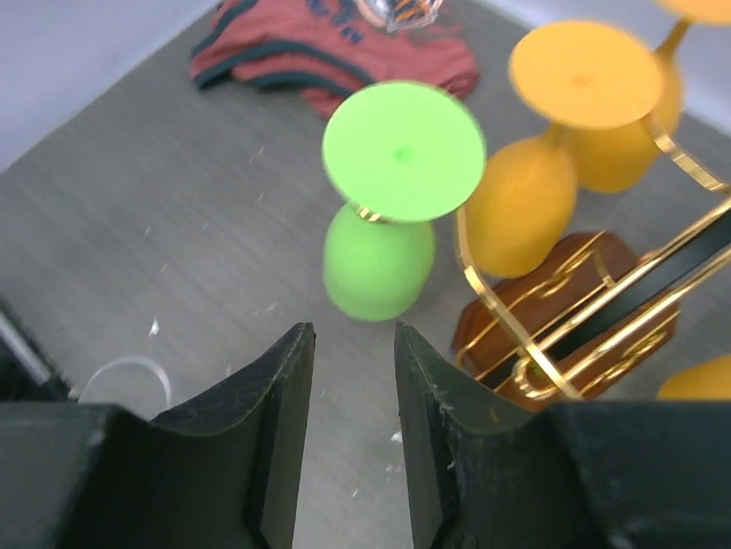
At what distance from the camera does the point at x=628, y=61 appear? Maybe 23.0 cm.
What's the depth of the point at x=422, y=375 in this frame? Roughly 9.8 cm.
Compute the depth of the point at x=331, y=262 in camera coordinates. 30.5 cm, roughly.
Determine whether the point at x=560, y=430 is located at a distance greater than 6 cm from the camera. Return a boolean. False
What distance is the point at x=35, y=38 from the camera at? 56.4 cm from the camera.
Check whether the distance from the camera to the point at x=67, y=76 exceeds 31 cm. Return a boolean. True
